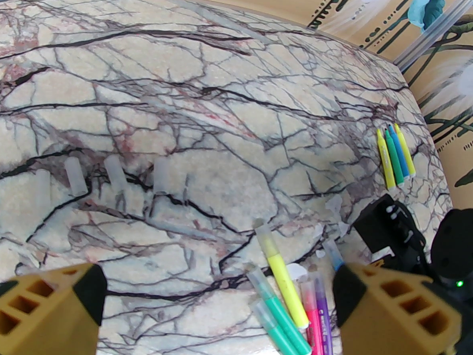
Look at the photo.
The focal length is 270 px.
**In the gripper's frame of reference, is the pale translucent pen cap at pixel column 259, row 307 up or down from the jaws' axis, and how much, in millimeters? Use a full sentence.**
The gripper's vertical error to the pale translucent pen cap at pixel column 259, row 307, expressed in its own frame, is 162 millimeters down.

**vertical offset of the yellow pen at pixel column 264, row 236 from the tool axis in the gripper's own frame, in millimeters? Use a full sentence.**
For the arm to point straight at the yellow pen at pixel column 264, row 236, its up/down shift in the gripper's frame is 120 millimeters down.

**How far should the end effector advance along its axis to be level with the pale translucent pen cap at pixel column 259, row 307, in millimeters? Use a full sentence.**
Measured along the approach axis, the fingertips are short of the pale translucent pen cap at pixel column 259, row 307 by 71 millimeters.

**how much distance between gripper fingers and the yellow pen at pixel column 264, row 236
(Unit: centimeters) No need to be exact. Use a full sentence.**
The yellow pen at pixel column 264, row 236 sits 19 centimeters from the gripper's fingertips.

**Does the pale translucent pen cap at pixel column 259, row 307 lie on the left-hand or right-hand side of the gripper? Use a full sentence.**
For alignment with the pale translucent pen cap at pixel column 259, row 307, the direction of travel is right.

